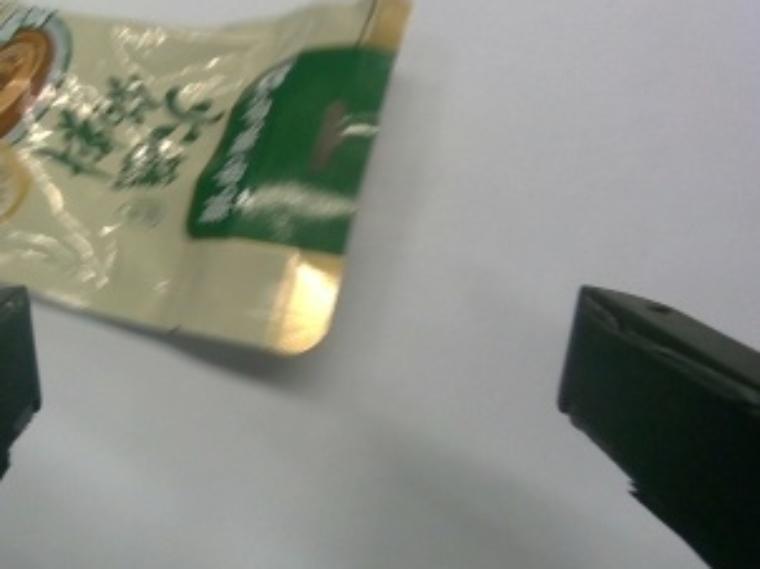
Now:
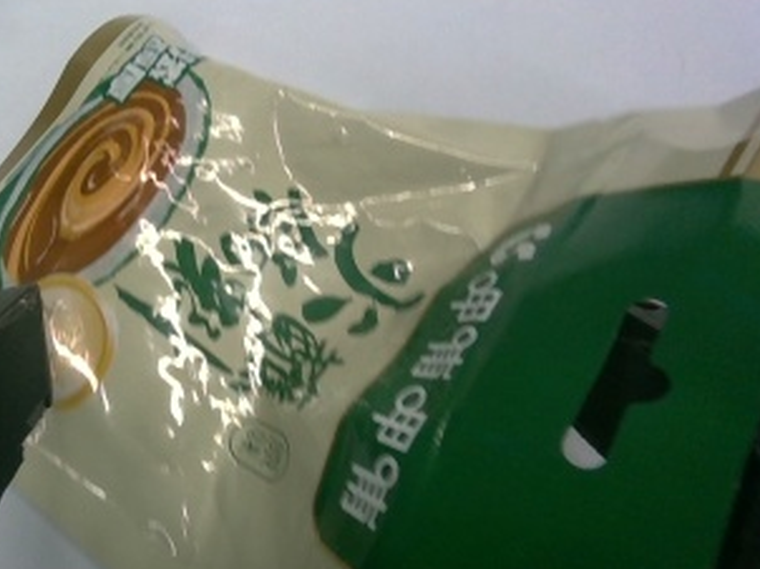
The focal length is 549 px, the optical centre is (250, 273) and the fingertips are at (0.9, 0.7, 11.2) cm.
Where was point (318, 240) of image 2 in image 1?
[155, 98]
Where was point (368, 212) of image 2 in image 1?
[183, 78]
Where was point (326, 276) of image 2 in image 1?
[162, 115]
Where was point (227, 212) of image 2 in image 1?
[93, 91]
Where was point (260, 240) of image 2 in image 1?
[117, 104]
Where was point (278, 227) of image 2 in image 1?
[127, 95]
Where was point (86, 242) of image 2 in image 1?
[0, 122]
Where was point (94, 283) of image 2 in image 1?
[11, 144]
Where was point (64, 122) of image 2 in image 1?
out of view
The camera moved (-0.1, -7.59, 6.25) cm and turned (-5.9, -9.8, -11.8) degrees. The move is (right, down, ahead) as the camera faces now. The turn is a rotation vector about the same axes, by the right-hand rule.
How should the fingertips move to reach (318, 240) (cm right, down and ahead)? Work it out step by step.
Match in image 1: (155, 98)
Lens distortion: small
With the camera's turn undone = (155, 98) rotated by (5.9, 9.8, 11.8) degrees = (292, 29)
Parallax in y = 29 − 240 = -211 px
Pixels from centre = 29 − 273 = -244 px
Depth = (focal length × move down − pixels from centre × move ahead) / parallax = (549 × (-7.59) − (-244) × 6.25) / (-211) = (-4166.91 − (-1525)) / (-211) = -2641.91 / (-211) = 12.5 cm
Right of the camera = (x − centre x) × depth / focal length = (318 − 250) × 12.5 / 549 = 1.5 cm
Down from the camera = (y − centre y) × depth / focal length = (240 − 273) × 12.5 / 549 = -0.8 cm
From the fingertips = (right, down, depth) − fingertips = (1.5, -0.8, 12.5) − (0.9, 0.7, 11.2) = (0.6, -1.5, 1.3) cm
Is that point where the fingertips would close? no
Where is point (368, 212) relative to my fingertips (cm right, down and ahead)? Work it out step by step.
Match in image 1: (183, 78)
Lens distortion: small
With the camera's turn undone = (183, 78) rotated by (5.9, 9.8, 11.8) degrees = (325, 12)
Parallax in y = 12 − 212 = -200 px
Pixels from centre = 12 − 273 = -261 px
Depth = (focal length × move down − pixels from centre × move ahead) / parallax = (549 × (-7.59) − (-261) × 6.25) / (-200) = (-4166.91 − (-1631.25)) / (-200) = -2535.66 / (-200) = 12.7 cm
Right of the camera = (x − centre x) × depth / focal length = (368 − 250) × 12.7 / 549 = 2.7 cm
Down from the camera = (y − centre y) × depth / focal length = (212 − 273) × 12.7 / 549 = -1.4 cm
From the fingertips = (right, down, depth) − fingertips = (2.7, -1.4, 12.7) − (0.9, 0.7, 11.2) = (1.8, -2.1, 1.5) cm
Is that point where the fingertips would close? no
